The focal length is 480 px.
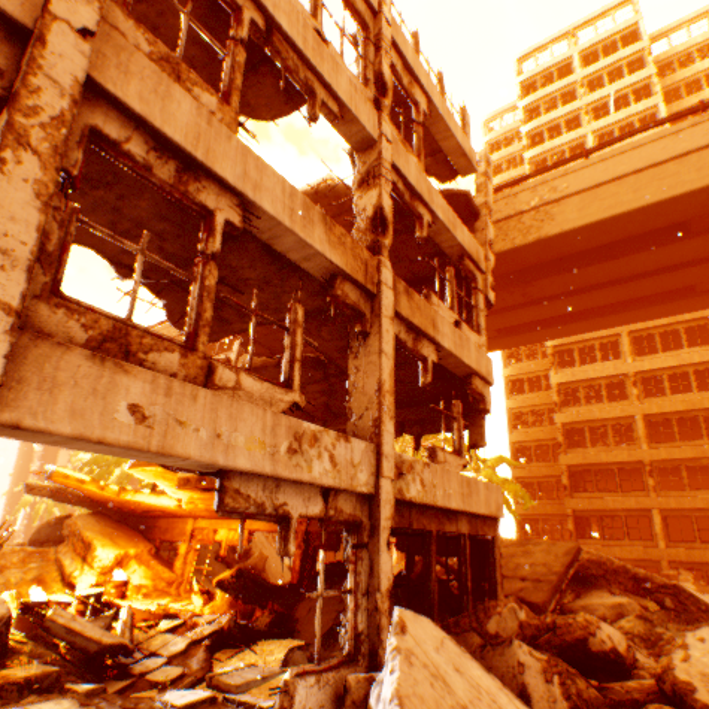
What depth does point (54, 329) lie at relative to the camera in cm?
342

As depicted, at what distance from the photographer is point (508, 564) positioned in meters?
12.9

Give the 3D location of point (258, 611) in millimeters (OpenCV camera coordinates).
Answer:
(-2098, 5601, 10006)

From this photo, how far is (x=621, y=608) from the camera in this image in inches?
466

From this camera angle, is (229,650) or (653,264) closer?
(229,650)

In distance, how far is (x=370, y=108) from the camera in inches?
341

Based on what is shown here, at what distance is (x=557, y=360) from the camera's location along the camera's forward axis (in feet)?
122

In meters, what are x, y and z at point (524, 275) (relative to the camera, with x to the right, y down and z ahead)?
(8.71, -4.02, 25.66)

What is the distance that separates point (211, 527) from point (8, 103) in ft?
45.6

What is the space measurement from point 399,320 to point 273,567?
15.4 metres

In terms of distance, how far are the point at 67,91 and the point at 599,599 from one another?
14764 millimetres

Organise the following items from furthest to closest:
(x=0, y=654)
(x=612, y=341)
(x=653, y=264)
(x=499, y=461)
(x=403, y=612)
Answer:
(x=612, y=341)
(x=499, y=461)
(x=653, y=264)
(x=0, y=654)
(x=403, y=612)

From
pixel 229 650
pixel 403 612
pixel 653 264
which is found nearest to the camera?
pixel 403 612

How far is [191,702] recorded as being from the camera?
4.86 meters

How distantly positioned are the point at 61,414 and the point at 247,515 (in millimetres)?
2116

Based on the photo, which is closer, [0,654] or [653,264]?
[0,654]

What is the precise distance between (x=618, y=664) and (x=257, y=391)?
7.09m

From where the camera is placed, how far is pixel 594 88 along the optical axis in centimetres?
4521

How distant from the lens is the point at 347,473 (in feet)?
19.5

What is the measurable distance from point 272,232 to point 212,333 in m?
4.14

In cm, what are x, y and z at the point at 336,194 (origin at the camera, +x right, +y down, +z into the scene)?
(-59, -478, 1466)

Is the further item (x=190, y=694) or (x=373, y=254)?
(x=373, y=254)

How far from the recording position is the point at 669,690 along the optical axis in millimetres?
5634
